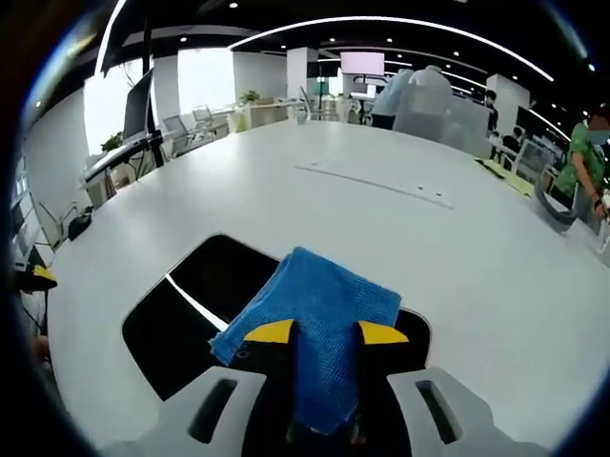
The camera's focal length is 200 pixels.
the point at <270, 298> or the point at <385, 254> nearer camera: the point at <270, 298>
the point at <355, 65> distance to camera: 220 cm
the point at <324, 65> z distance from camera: 296 cm
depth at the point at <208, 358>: 11 cm
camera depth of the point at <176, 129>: 206 cm
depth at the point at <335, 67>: 290 cm
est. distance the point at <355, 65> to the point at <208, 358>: 343 cm
